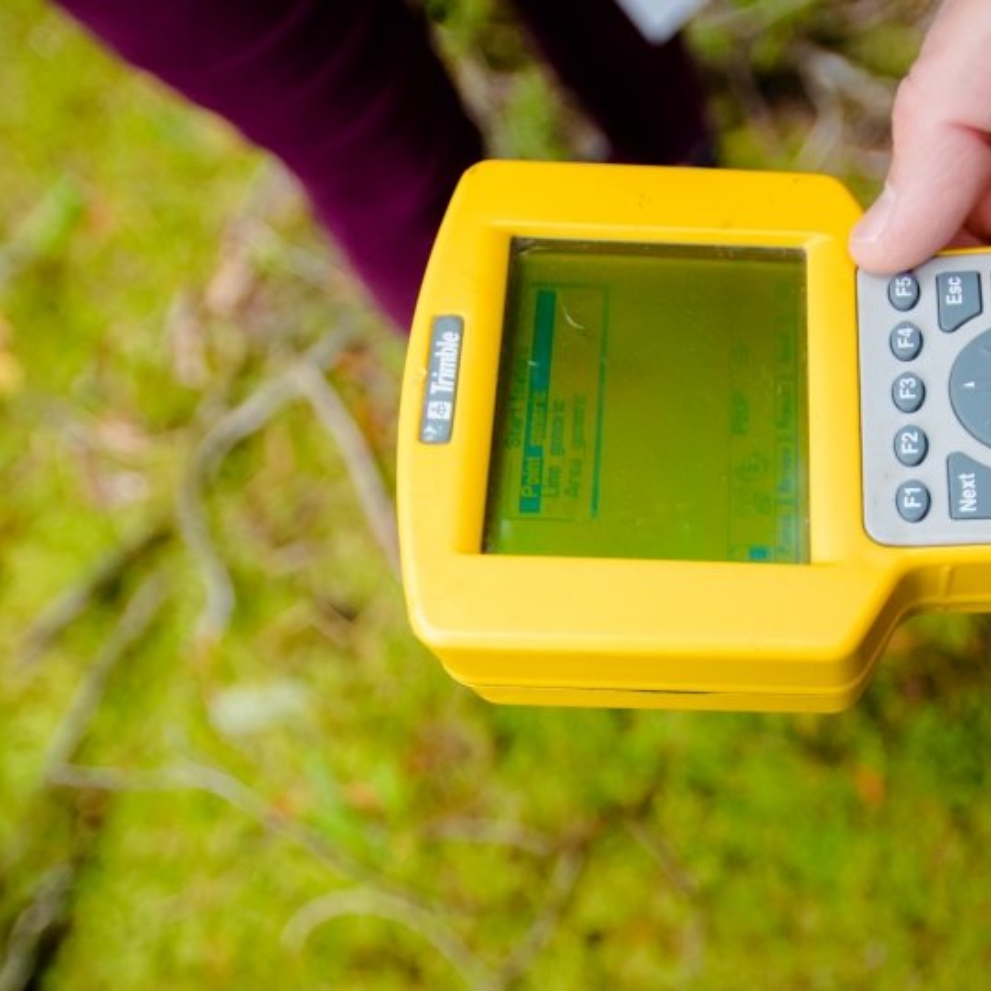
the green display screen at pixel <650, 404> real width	5.9 centimeters
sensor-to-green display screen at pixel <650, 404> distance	28.5 centimeters
